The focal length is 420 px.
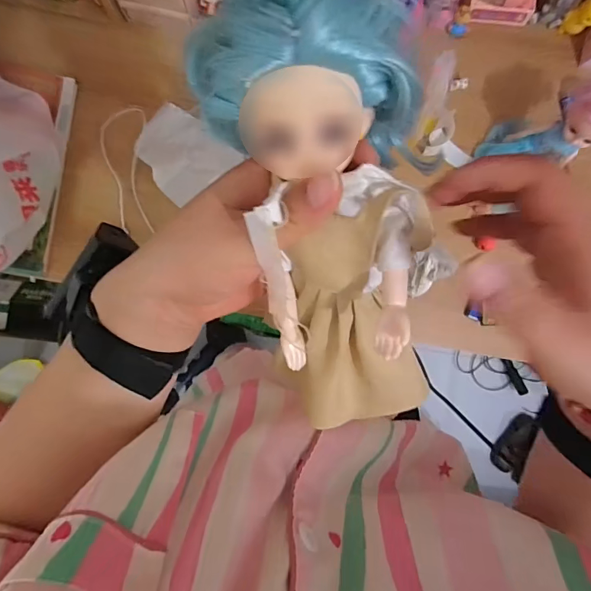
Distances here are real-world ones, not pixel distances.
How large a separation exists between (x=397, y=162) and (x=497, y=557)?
0.21 meters

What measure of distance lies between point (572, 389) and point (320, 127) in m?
0.16

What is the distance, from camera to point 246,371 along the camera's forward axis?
32.8cm

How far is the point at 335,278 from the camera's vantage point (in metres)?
0.22

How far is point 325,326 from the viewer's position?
23.7 centimetres

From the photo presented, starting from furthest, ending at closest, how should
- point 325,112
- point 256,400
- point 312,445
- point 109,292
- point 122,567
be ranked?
point 256,400, point 312,445, point 109,292, point 122,567, point 325,112

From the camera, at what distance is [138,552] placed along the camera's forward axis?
0.20 meters

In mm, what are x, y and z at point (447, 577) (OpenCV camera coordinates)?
(78, 144, 225)

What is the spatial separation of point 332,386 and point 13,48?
716mm

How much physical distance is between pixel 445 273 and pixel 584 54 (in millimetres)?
438

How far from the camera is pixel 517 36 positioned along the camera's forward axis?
70.4 cm

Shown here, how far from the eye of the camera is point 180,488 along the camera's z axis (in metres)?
0.24

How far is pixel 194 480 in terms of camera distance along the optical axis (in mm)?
246

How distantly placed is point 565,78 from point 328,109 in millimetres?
754

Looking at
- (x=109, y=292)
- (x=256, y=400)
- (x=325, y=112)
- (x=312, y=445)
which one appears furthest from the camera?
(x=256, y=400)

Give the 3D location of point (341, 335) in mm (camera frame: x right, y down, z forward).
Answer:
(25, 22, 231)

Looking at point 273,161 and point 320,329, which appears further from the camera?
point 320,329

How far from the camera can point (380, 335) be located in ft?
0.65

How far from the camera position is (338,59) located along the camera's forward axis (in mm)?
155

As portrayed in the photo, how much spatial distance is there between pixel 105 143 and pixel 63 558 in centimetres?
58.7

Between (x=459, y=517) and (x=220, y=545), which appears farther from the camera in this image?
(x=459, y=517)

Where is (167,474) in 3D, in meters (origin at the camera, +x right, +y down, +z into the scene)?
(-0.072, 0.101, 0.239)

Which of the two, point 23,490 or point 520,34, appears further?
point 520,34
